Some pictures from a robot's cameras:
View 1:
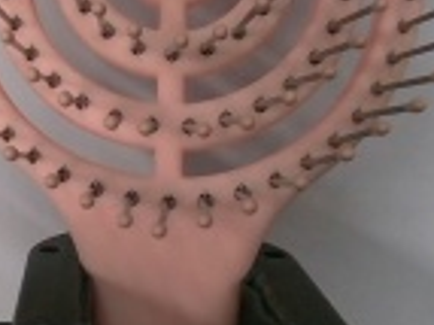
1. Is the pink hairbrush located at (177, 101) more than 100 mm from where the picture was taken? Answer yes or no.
No.
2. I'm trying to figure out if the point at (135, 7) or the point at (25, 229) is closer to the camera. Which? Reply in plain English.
Comparing the point at (135, 7) with the point at (25, 229), the nearer to the camera is the point at (135, 7).
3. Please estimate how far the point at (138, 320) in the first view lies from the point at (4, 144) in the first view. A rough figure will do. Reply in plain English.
distance from the point at (138, 320) in the first view to the point at (4, 144) in the first view is roughly 29 mm
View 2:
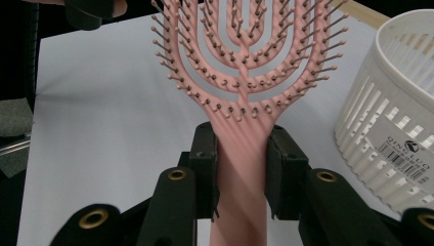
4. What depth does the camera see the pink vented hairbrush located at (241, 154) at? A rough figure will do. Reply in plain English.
From where the picture was taken, the pink vented hairbrush located at (241, 154) is about 87 mm away.
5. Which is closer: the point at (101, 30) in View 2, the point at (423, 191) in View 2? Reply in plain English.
In the depth comparison of the point at (101, 30) in View 2 and the point at (423, 191) in View 2, the closer one is the point at (423, 191) in View 2.
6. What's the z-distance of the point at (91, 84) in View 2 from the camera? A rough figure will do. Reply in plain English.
By my estimate, the point at (91, 84) in View 2 is 298 mm from the camera.
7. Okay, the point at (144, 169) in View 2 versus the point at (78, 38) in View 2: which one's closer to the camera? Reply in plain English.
Comparing the point at (144, 169) in View 2 with the point at (78, 38) in View 2, the nearer to the camera is the point at (144, 169) in View 2.
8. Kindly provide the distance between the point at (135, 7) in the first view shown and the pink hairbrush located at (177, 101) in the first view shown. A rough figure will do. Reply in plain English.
From the point at (135, 7) in the first view shown to the pink hairbrush located at (177, 101) in the first view shown it is 13 mm.
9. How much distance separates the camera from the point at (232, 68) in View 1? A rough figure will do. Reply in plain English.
From where the picture was taken, the point at (232, 68) in View 1 is about 82 mm away.
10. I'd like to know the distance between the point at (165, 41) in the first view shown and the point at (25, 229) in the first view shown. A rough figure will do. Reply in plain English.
The direct distance between the point at (165, 41) in the first view shown and the point at (25, 229) in the first view shown works out to 60 mm.
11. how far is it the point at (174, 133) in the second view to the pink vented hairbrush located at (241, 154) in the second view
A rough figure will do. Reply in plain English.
Straight-line distance, the point at (174, 133) in the second view to the pink vented hairbrush located at (241, 154) in the second view: 164 mm.
